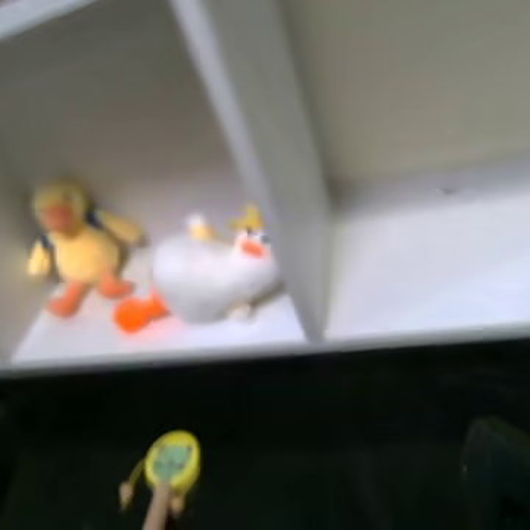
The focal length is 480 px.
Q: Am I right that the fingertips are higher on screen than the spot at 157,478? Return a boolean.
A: True
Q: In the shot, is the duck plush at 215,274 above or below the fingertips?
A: Above
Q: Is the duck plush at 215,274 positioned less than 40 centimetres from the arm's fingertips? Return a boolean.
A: True
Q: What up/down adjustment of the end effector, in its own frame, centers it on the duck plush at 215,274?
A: 11.5 centimetres down
